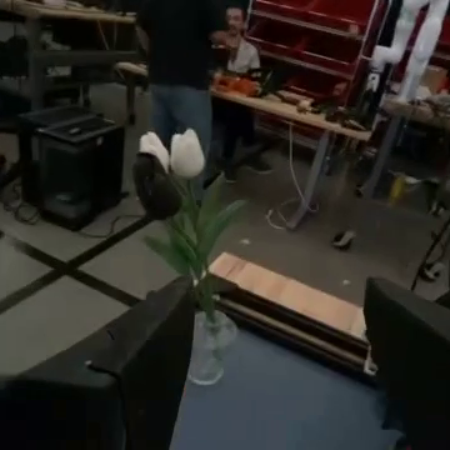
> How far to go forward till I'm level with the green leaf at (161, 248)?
28.6cm
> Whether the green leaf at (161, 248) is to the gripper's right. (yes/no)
no
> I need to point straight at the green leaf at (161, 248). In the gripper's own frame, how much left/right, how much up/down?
left 10.0cm; down 10.5cm
